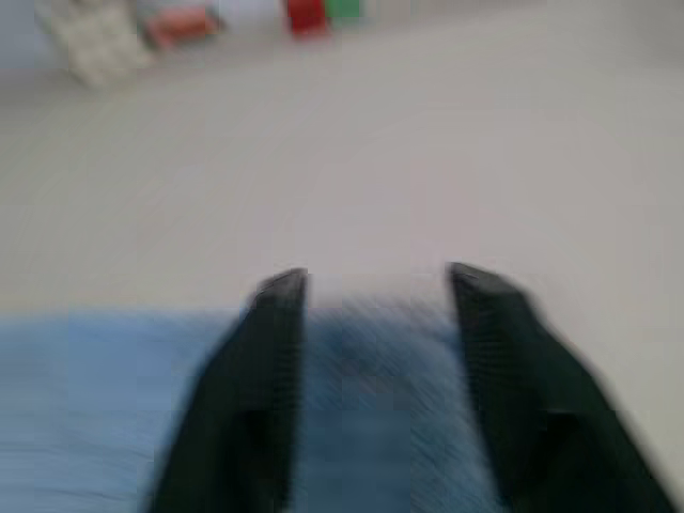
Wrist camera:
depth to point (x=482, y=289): 84 mm
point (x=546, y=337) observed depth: 71 mm
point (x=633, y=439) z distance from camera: 61 mm
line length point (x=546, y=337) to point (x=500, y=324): 8 mm
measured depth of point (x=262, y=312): 79 mm
